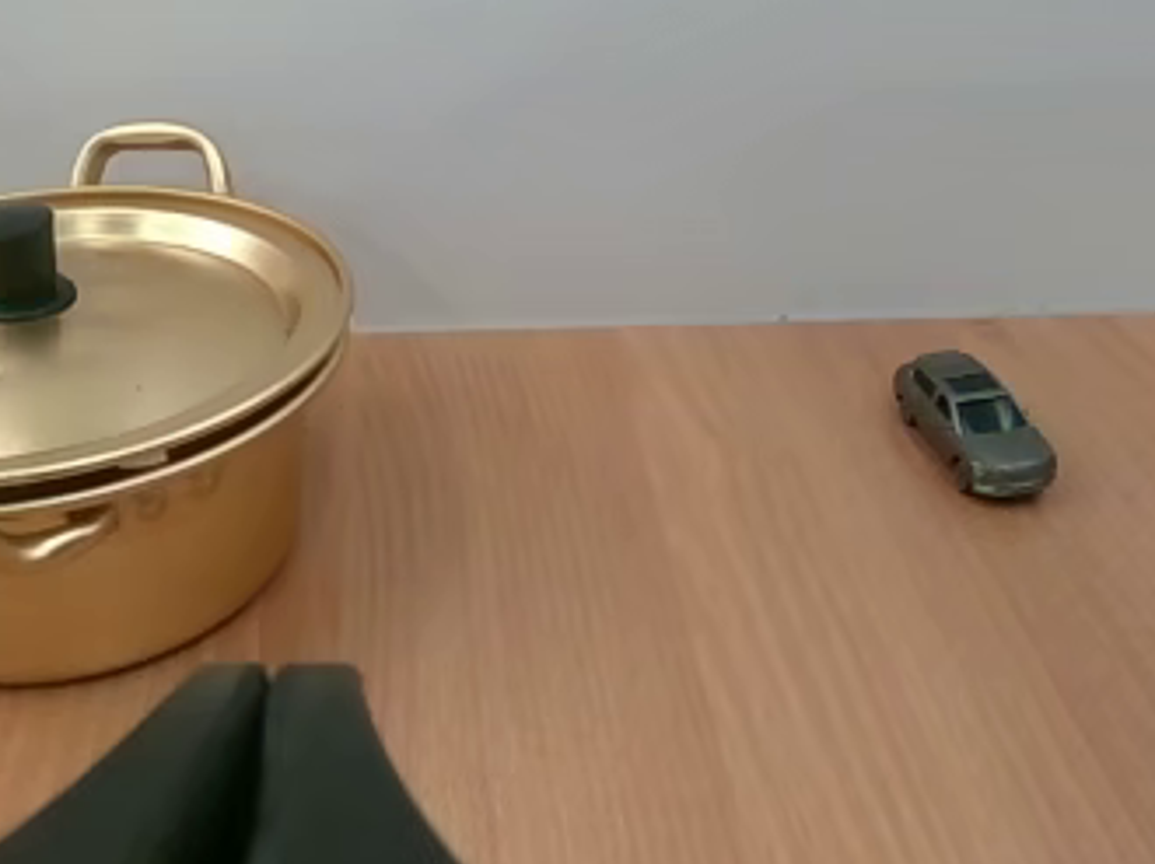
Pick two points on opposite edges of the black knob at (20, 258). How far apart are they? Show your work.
Physical span ~ 3.0 cm
Opposite edges: (18, 204), (23, 320)
Span in the image = sqrt((23 - 18)**2 + (320 - 204)**2) = 116 px
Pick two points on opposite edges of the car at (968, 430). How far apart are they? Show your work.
Physical span ~ 2.9 cm
Opposite edges: (938, 456), (1011, 396)
Span in the image = sqrt((1011 - 938)**2 + (456 - 396)**2) = 94 px
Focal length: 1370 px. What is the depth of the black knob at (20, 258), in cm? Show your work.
Distance from the camera = focal length * physical span / span in the image = 1370 * 3.0 / 116 = 35.4 cm
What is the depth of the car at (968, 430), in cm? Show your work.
Distance from the camera = focal length * physical span / span in the image = 1370 * 2.9 / 94 = 42.3 cm
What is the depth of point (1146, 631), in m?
0.35
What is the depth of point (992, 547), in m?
0.38
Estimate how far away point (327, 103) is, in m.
0.47
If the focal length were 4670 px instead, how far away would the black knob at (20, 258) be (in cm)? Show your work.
Distance from the camera = focal length * physical span / span in the image = 4670 * 3.0 / 116 = 120.8 cm
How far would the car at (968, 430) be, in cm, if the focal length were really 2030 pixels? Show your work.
Distance from the camera = focal length * physical span / span in the image = 2030 * 2.9 / 94 = 62.6 cm
